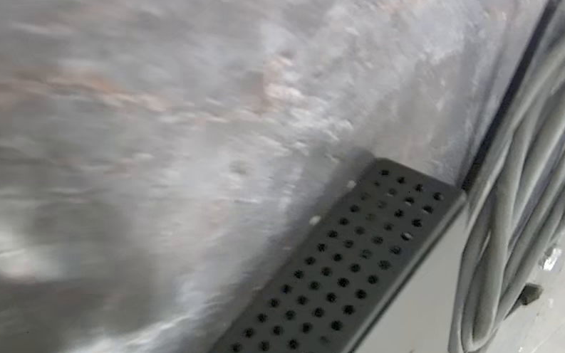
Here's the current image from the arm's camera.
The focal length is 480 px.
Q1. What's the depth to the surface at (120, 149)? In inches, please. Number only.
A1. 3.1

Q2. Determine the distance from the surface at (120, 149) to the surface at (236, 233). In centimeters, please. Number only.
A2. 4.5

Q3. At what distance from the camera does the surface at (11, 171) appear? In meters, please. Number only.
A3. 0.062

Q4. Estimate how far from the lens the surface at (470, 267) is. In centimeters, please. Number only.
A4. 24.5

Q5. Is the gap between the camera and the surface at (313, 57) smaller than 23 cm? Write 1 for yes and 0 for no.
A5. 1

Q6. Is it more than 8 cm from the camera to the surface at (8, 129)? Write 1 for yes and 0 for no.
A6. 0

